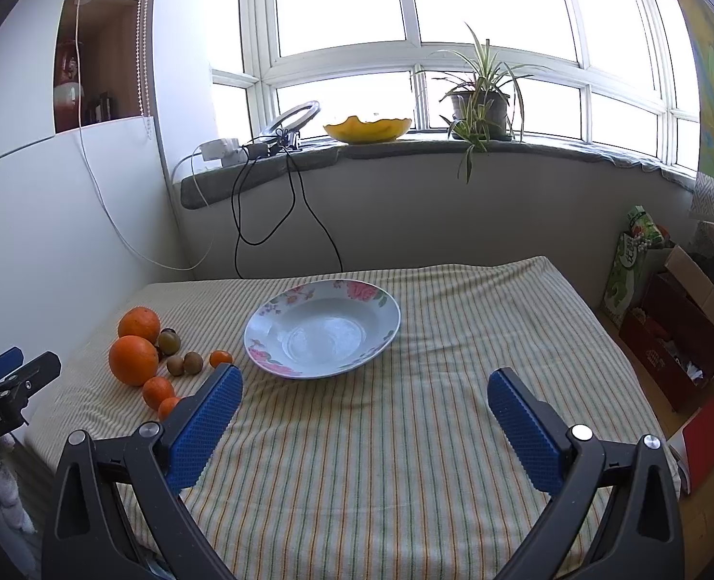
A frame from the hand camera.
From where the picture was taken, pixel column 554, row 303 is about 327 millimetres away.
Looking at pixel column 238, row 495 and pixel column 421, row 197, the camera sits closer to pixel column 238, row 495.
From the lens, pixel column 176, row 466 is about 58 millimetres away.
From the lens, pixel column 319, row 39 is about 986 millimetres away.
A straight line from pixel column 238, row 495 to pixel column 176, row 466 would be 177 millimetres long.
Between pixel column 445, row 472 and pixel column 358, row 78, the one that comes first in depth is pixel column 445, row 472.
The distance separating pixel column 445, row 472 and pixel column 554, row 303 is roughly 266 millimetres.
